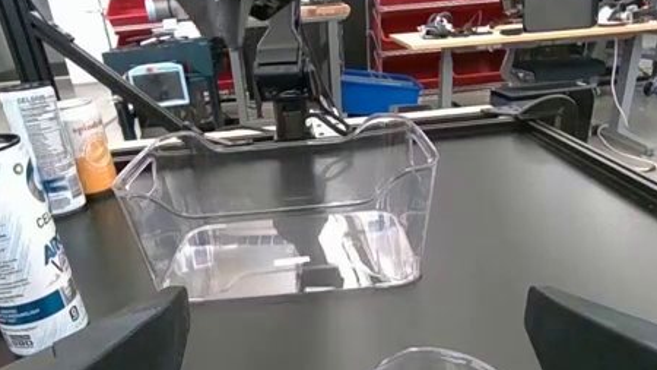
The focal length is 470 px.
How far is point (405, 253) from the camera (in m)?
0.407
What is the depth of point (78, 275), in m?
0.463
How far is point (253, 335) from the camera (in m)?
0.360
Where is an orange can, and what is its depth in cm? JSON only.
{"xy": [81, 114], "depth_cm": 61.1}
